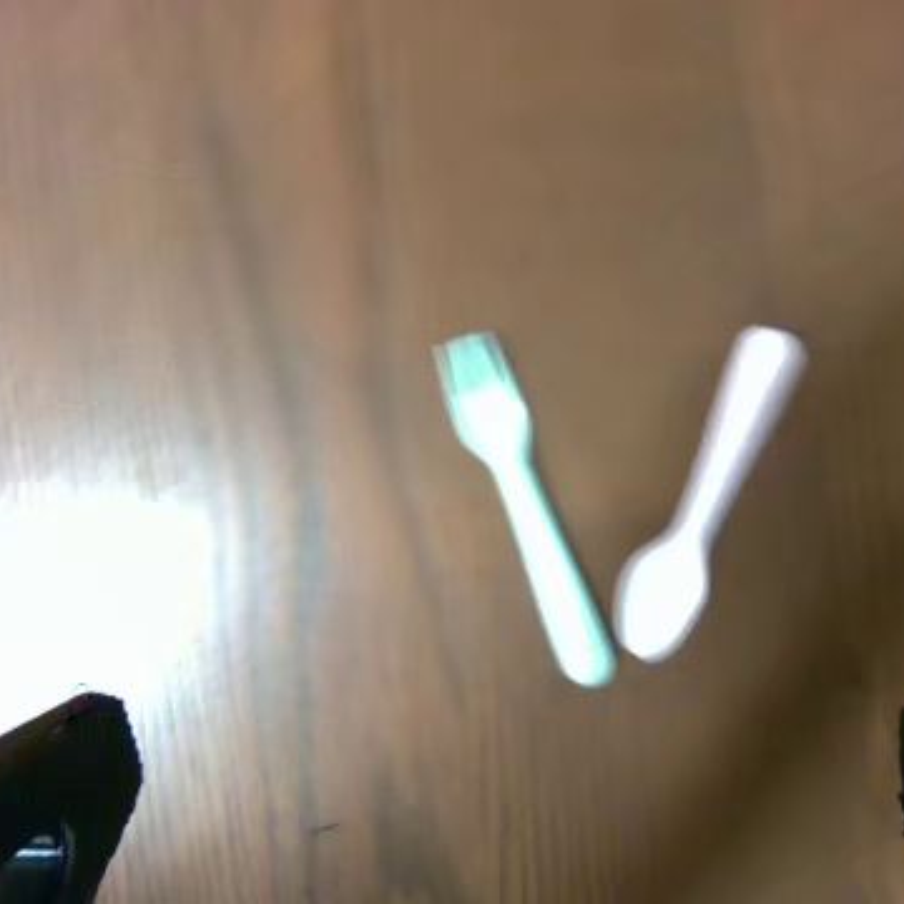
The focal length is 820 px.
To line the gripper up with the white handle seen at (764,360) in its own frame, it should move 121 mm right and 56 mm down.
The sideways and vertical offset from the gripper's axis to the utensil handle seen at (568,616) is 28 mm right and 149 mm down.
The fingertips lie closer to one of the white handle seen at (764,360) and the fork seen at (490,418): the fork.
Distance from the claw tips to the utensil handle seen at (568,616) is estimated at 266 mm.
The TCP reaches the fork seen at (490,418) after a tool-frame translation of 7 mm left, 74 mm down and 263 mm forward.
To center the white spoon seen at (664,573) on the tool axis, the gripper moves 71 mm right and 136 mm down.
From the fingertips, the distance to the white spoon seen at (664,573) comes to 278 mm.
